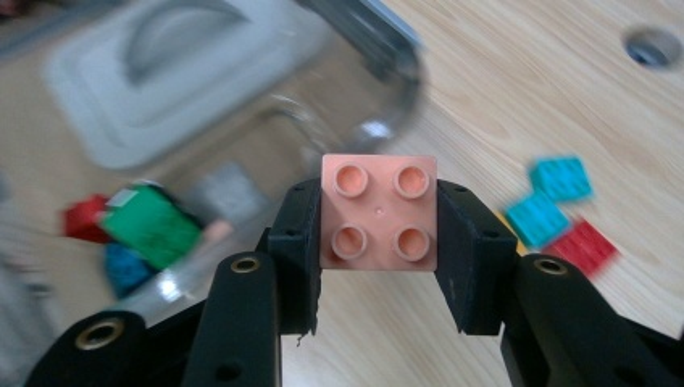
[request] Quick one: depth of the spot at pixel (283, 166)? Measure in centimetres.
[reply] 28.4 centimetres.
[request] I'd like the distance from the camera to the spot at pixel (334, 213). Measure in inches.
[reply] 4.1 inches.
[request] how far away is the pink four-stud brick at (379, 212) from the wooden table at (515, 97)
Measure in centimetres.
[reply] 25.4 centimetres.
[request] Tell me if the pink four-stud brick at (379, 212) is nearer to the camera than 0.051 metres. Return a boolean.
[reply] False
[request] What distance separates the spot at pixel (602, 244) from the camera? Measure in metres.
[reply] 0.233 metres.
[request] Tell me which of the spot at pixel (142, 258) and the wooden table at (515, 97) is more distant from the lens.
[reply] The wooden table at (515, 97).
